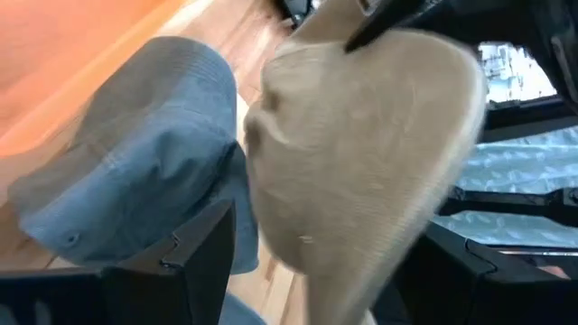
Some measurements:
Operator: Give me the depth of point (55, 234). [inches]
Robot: I'd say 6.1 in.
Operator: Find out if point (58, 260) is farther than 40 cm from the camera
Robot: No.
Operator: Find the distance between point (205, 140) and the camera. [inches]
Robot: The camera is 8.7 in from point (205, 140).
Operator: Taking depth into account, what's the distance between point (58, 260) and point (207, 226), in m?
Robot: Straight line: 0.185 m.
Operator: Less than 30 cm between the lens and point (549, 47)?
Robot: Yes.
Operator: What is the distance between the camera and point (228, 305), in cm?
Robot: Point (228, 305) sits about 29.8 cm away.
